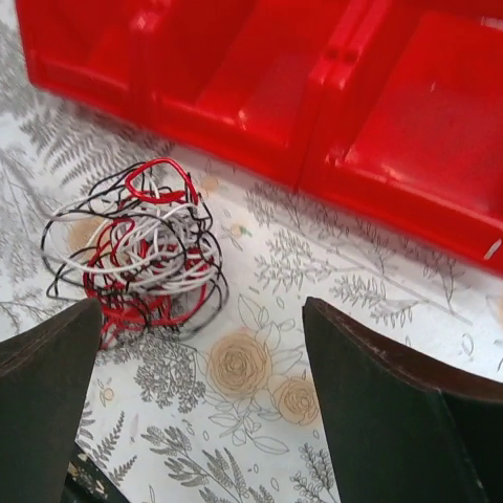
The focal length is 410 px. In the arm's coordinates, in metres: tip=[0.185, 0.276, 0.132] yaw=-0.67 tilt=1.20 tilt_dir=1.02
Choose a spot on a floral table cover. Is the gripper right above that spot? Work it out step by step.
Floral table cover: pixel (210, 418)
Spot straight below the gripper: (257, 343)
Gap right in the image ≈ -0.031 m
Gap up in the image ≈ -0.044 m
Image right, in the arm's axes = (cos(yaw), sin(yaw)) = (cos(-0.67), sin(-0.67)) = (0.784, -0.621)
Image up, in the arm's axes = (-sin(yaw), cos(yaw)) = (0.621, 0.784)
Move = gap right × image right + gap up × image up = -0.031 × (0.784, -0.621) + (-0.044) × (0.621, 0.784) = (-0.052, -0.015) m
Target = tip + move = (0.185, 0.276) + (-0.052, -0.015) = (0.133, 0.261) m
Length of the move = √((-0.052)² + (-0.015)²) = 0.054 m
Lined up (within 0.02 m)? 0.054 ≥ 0.02, so no
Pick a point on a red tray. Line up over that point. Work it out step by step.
Red tray: pixel (389, 109)
Spot straight below the gripper: (257, 343)
Gap right in the image ≈ 0.095 m
Gap up in the image ≈ 0.149 m
Image right, in the arm's axes = (cos(yaw), sin(yaw)) = (cos(-0.67), sin(-0.67)) = (0.784, -0.621)
Image up, in the arm's axes = (-sin(yaw), cos(yaw)) = (0.621, 0.784)
Move = gap right × image right + gap up × image up = 0.095 × (0.784, -0.621) + 0.149 × (0.621, 0.784) = (0.167, 0.058) m
Target = tip + move = (0.185, 0.276) + (0.167, 0.058) = (0.352, 0.334) m
Length of the move = √(0.167² + 0.058²) = 0.177 m
Already lined up (within 0.02 m)? 0.177 ≥ 0.02, so no
